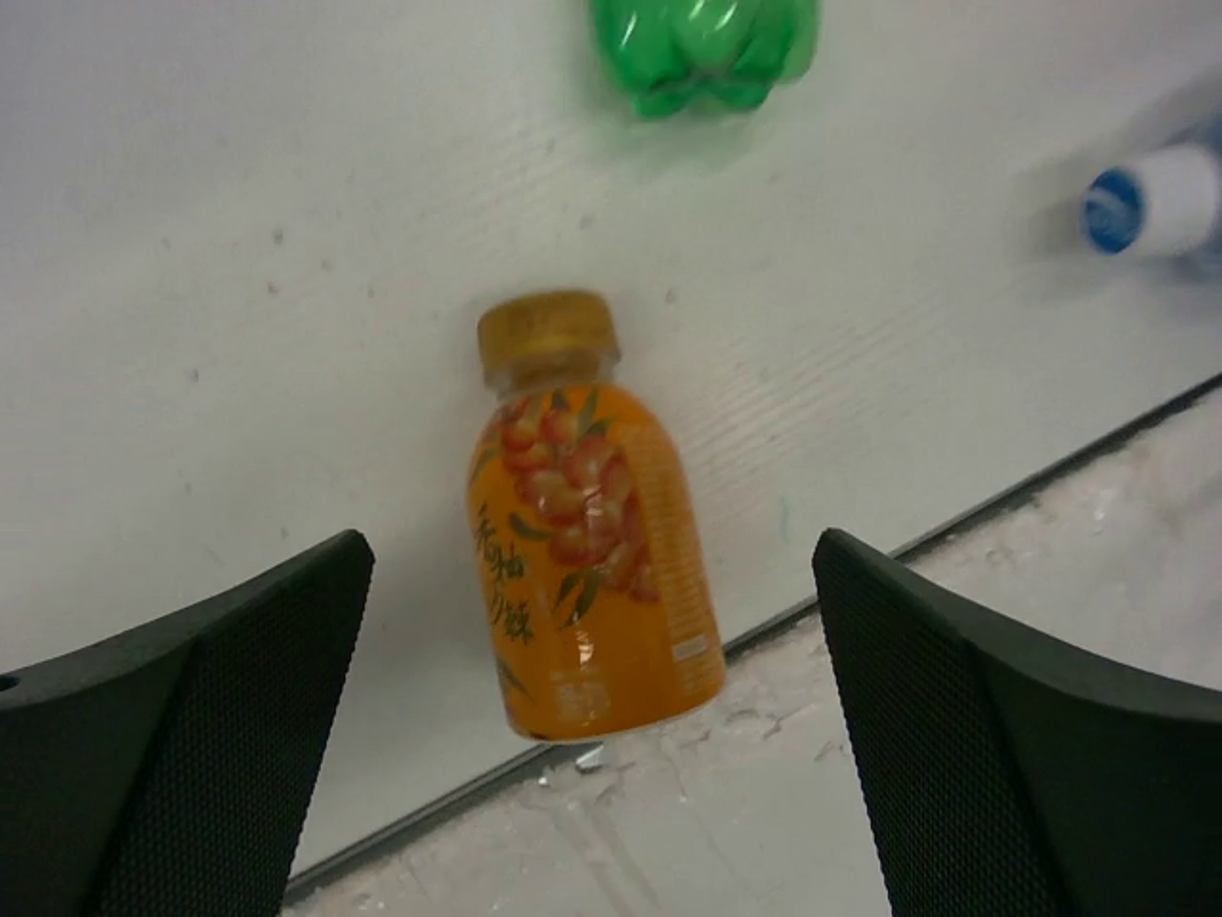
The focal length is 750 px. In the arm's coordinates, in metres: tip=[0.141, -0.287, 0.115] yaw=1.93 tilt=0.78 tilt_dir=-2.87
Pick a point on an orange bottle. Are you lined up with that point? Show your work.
Orange bottle: at (583, 575)
Where the gripper would land if lowered vertically: (574, 550)
Offset right in the image ~ 0.003 m
Offset up in the image ~ -0.006 m
Image right, in the arm's axes = (cos(yaw), sin(yaw)) = (cos(1.93), sin(1.93)) = (-0.352, 0.936)
Image up, in the arm's axes = (-sin(yaw), cos(yaw)) = (-0.936, -0.352)
Move = offset right * image right + offset up * image up = 0.003 * (-0.352, 0.936) + (-0.006) * (-0.936, -0.352) = (0.005, 0.005) m
Target = tip + move = (0.141, -0.287) + (0.005, 0.005) = (0.146, -0.282) m
Length of the move = sqrt(0.005**2 + 0.005**2) = 0.007 m
Lined up (within 0.02 m)? 0.007 < 0.02, so yes
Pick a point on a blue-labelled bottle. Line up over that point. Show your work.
Blue-labelled bottle: at (1156, 201)
Where the gripper would land if lowered vertically: (574, 550)
Offset right in the image ~ 0.181 m
Offset up in the image ~ 0.102 m
Image right, in the arm's axes = (cos(yaw), sin(yaw)) = (cos(1.93), sin(1.93)) = (-0.352, 0.936)
Image up, in the arm's axes = (-sin(yaw), cos(yaw)) = (-0.936, -0.352)
Move = offset right * image right + offset up * image up = 0.181 * (-0.352, 0.936) + 0.102 * (-0.936, -0.352) = (-0.159, 0.134) m
Target = tip + move = (0.141, -0.287) + (-0.159, 0.134) = (-0.018, -0.153) m
Length of the move = sqrt((-0.159)**2 + 0.134**2) = 0.208 m
Already lined up (within 0.02 m)? 0.208 >= 0.02, so no
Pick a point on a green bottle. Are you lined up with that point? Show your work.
Green bottle: at (705, 42)
Where the gripper would land if lowered vertically: (574, 550)
Offset right in the image ~ 0.033 m
Offset up in the image ~ 0.128 m
Image right, in the arm's axes = (cos(yaw), sin(yaw)) = (cos(1.93), sin(1.93)) = (-0.352, 0.936)
Image up, in the arm's axes = (-sin(yaw), cos(yaw)) = (-0.936, -0.352)
Move = offset right * image right + offset up * image up = 0.033 * (-0.352, 0.936) + 0.128 * (-0.936, -0.352) = (-0.131, -0.014) m
Target = tip + move = (0.141, -0.287) + (-0.131, -0.014) = (0.010, -0.301) m
Length of the move = sqrt((-0.131)**2 + (-0.014)**2) = 0.132 m
Lined up (within 0.02 m)? 0.132 >= 0.02, so no
